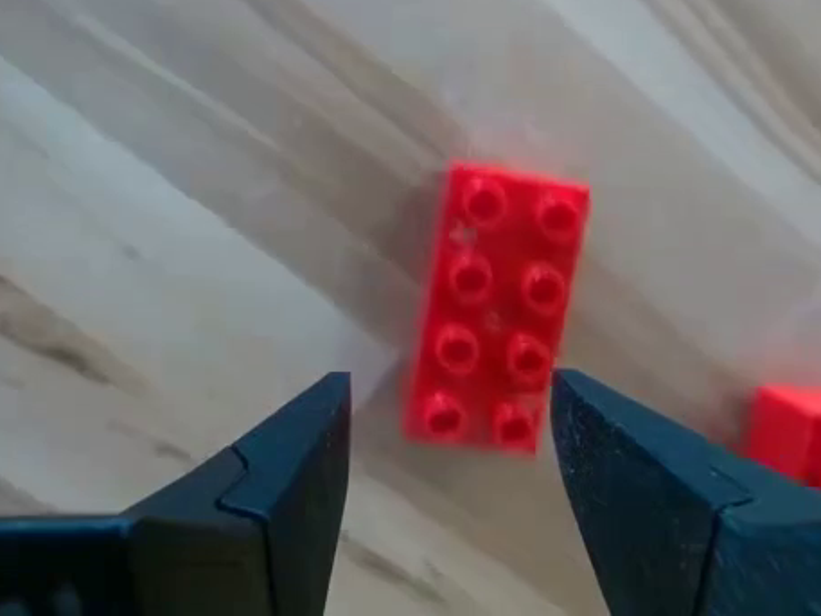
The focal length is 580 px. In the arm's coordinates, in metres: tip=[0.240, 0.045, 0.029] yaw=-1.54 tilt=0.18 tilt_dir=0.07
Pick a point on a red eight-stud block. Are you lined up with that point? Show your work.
Red eight-stud block: at (498, 306)
Spot straight below the gripper: (451, 359)
Error right in the image ≈ 0.010 m
Error up in the image ≈ 0.012 m
Image right, in the arm's axes = (cos(yaw), sin(yaw)) = (cos(-1.54), sin(-1.54)) = (0.031, -1.000)
Image up, in the arm's axes = (-sin(yaw), cos(yaw)) = (1.000, 0.031)
Move = error right × image right + error up × image up = 0.010 × (0.031, -1.000) + 0.012 × (1.000, 0.031) = (0.012, -0.010) m
Target = tip + move = (0.240, 0.045) + (0.012, -0.010) = (0.252, 0.035) m
Length of the move = √(0.012² + (-0.010)²) = 0.016 m
Lined up (within 0.02 m)? 0.016 < 0.02, so yes
